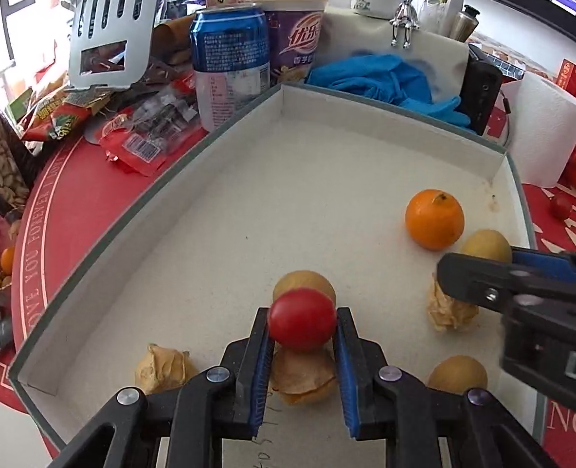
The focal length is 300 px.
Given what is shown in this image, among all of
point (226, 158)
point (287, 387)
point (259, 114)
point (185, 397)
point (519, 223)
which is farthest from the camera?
point (259, 114)

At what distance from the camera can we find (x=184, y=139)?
0.244 m

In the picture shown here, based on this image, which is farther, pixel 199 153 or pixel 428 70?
pixel 428 70

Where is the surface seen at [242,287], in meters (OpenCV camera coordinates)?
(-0.023, 0.026, 0.146)

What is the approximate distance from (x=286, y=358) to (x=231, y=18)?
21.4 centimetres

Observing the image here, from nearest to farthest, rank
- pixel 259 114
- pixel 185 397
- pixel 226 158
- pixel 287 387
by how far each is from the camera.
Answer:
pixel 185 397 < pixel 287 387 < pixel 226 158 < pixel 259 114

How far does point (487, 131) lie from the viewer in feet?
0.921

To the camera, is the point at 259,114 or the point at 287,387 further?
the point at 259,114

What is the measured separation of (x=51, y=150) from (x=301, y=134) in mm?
287

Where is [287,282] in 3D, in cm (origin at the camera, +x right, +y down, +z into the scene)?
(0.0, 2.1, 12.6)

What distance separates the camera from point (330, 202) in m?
0.187

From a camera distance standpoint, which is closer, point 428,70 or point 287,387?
point 287,387

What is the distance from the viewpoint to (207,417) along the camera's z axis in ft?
0.200

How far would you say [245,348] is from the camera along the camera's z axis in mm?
91

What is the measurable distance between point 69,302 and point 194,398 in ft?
0.290

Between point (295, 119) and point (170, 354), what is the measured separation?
222 mm

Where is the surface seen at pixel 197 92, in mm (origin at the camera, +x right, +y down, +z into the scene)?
(-76, -117, 221)

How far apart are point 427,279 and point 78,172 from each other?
0.294m

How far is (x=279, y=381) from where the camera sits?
98 mm

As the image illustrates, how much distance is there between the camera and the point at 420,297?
0.465ft

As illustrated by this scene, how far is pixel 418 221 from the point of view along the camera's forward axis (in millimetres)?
149

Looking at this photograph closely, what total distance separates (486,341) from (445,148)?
0.529 ft

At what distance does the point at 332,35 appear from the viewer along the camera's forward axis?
25.3 cm
